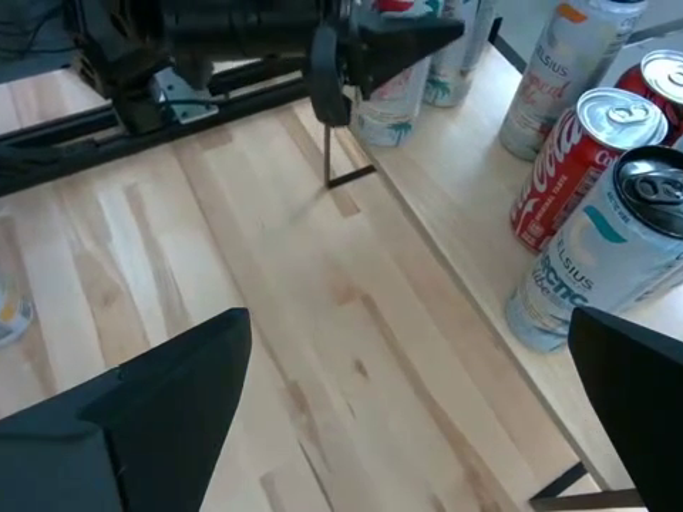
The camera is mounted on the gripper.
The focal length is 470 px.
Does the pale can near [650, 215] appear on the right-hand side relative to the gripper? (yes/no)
yes
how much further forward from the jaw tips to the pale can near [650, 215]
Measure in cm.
~10.3 cm
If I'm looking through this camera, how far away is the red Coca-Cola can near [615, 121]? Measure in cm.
~27.6 cm
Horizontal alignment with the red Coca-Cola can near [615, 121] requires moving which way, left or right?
right
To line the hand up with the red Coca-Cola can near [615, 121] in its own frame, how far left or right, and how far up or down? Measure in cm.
13.2 cm right, then 3.3 cm up
